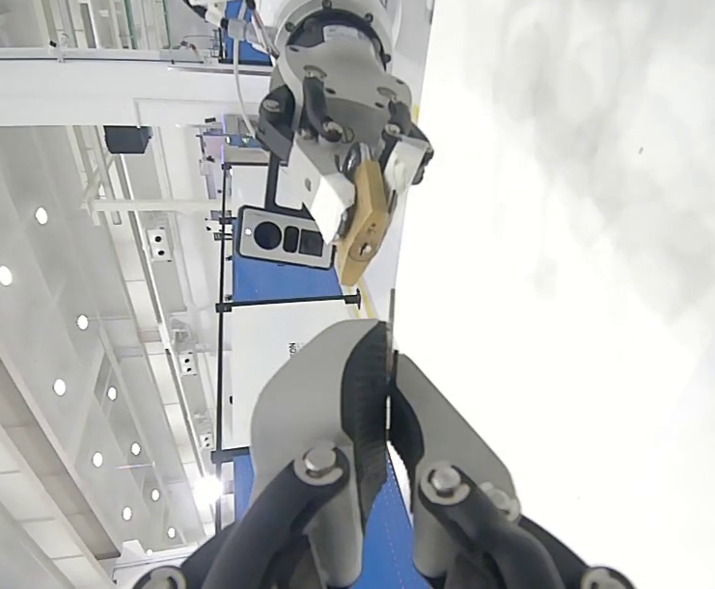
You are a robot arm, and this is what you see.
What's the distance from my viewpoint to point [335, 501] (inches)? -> 3.2in
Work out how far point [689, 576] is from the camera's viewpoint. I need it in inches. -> 9.3in
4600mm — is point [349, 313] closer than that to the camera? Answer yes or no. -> yes
